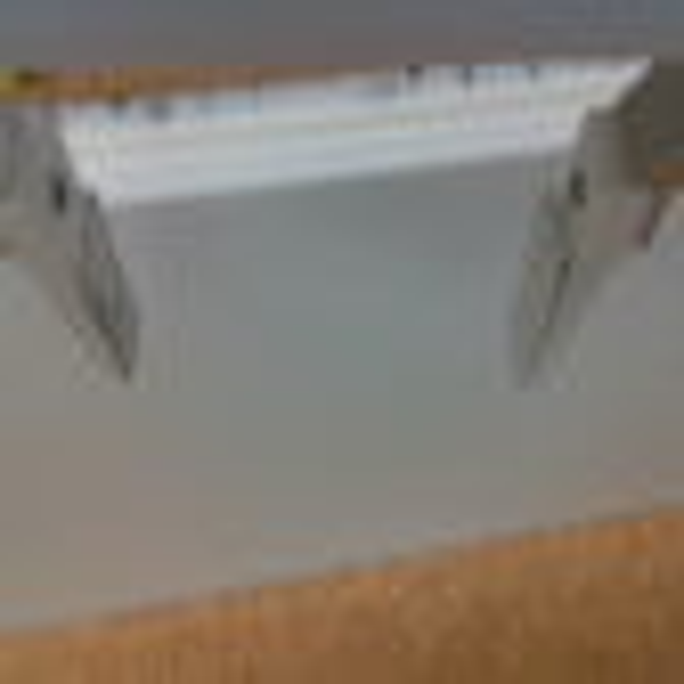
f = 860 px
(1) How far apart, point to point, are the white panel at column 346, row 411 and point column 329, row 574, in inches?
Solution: about 5.0 inches
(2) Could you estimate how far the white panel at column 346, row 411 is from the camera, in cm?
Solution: about 35.7 centimetres
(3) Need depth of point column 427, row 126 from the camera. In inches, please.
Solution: about 10.8 inches
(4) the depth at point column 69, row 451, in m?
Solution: about 0.337 metres
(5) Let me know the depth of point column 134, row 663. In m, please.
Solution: about 0.411 metres
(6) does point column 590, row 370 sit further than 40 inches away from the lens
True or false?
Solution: false
